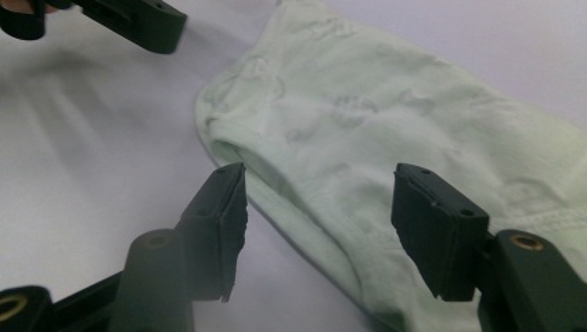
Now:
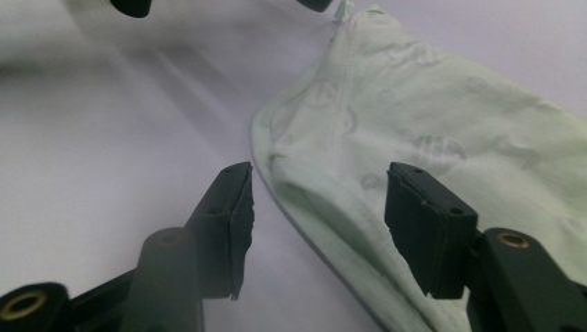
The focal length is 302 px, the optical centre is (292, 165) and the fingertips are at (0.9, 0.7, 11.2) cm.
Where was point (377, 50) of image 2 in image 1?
[302, 27]
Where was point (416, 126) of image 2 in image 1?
[335, 88]
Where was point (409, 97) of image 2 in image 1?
[329, 64]
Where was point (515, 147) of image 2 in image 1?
[416, 98]
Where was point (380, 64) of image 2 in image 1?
[304, 38]
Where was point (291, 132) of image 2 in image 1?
[227, 102]
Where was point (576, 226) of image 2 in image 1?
[458, 154]
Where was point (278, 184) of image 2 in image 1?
[213, 143]
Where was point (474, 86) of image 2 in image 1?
[382, 51]
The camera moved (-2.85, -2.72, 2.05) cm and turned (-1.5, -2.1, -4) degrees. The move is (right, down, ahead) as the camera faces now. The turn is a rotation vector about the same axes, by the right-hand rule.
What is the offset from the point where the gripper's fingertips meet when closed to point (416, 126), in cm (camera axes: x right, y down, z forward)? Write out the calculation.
Same point in image 1: (335, 88)
Lens distortion: small
Without the rotation = (335, 88) rotated by (1.5, 2.1, 4) degrees = (352, 83)
Disparity in x = 352 − 416 = -64 px
Pixels from centre = 352 − 292 = 60 px
Depth = (focal length × move right − pixels from centre × move ahead) ÷ disparity = (302 × (-2.85) − 60 × 2.05) ÷ (-64) = (-860.7 − 123) ÷ (-64) = -983.7 ÷ (-64) = 15.4 cm
Right of the camera = (x − centre x) × depth ÷ focal length = (416 − 292) × 15.4 ÷ 302 = 6.3 cm
Down from the camera = (y − centre y) × depth ÷ focal length = (126 − 165) × 15.4 ÷ 302 = -2.0 cm
From the fingertips = (right, down, depth) − fingertips = (6.3, -2.0, 15.4) − (0.9, 0.7, 11.2) = (5.4, -2.7, 4.2) cm
If I closed now, would that point be between the fingertips? no
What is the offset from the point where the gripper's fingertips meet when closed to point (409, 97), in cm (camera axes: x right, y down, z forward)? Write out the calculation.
Same point in image 1: (329, 64)
Lens distortion: small
Without the rotation = (329, 64) rotated by (1.5, 2.1, 4) degrees = (348, 58)
Disparity in x = 348 − 409 = -61 px
Pixels from centre = 348 − 292 = 56 px
Depth = (focal length × move right − pixels from centre × move ahead) ÷ disparity = (302 × (-2.85) − 56 × 2.05) ÷ (-61) = (-860.7 − 114.8) ÷ (-61) = -975.5 ÷ (-61) = 16.0 cm
Right of the camera = (x − centre x) × depth ÷ focal length = (409 − 292) × 16.0 ÷ 302 = 6.2 cm
Down from the camera = (y − centre y) × depth ÷ focal length = (97 − 165) × 16.0 ÷ 302 = -3.6 cm
From the fingertips = (right, down, depth) − fingertips = (6.2, -3.6, 16.0) − (0.9, 0.7, 11.2) = (5.3, -4.3, 4.8) cm
If I closed now, would that point be between the fingertips? no
